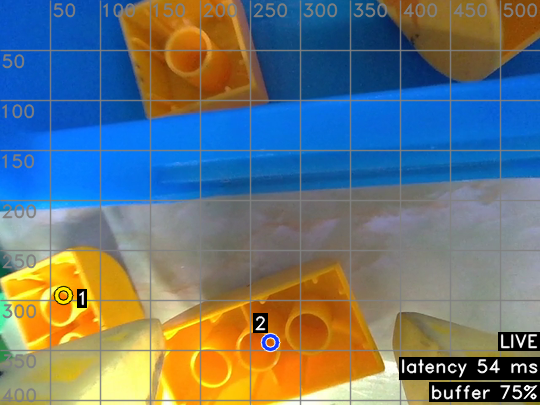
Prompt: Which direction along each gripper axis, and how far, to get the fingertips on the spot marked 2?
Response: left 0.002 m, down 0.003 m, back 0.001 m

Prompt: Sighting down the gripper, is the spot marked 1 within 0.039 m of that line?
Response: no

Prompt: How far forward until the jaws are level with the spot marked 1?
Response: 0.017 m

